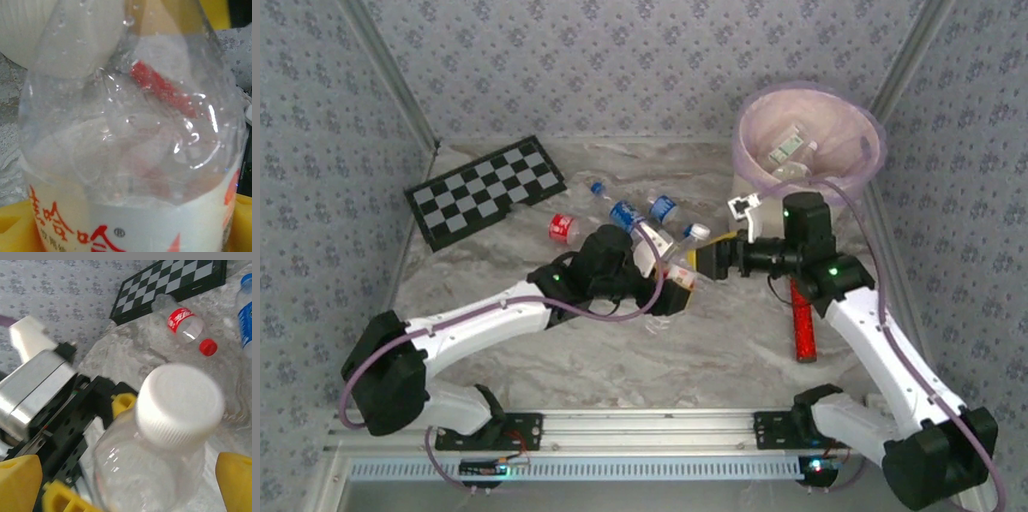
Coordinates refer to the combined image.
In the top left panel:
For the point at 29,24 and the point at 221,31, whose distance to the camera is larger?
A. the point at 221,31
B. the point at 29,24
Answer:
A. the point at 221,31
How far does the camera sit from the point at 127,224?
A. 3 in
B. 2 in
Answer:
B. 2 in
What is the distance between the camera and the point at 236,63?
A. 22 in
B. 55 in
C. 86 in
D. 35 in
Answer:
A. 22 in
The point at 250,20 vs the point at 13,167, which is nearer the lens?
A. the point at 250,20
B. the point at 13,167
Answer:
A. the point at 250,20
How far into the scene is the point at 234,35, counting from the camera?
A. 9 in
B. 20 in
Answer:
B. 20 in
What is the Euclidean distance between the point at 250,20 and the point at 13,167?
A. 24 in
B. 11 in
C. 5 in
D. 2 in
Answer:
B. 11 in
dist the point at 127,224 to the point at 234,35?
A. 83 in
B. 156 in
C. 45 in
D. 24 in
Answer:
D. 24 in
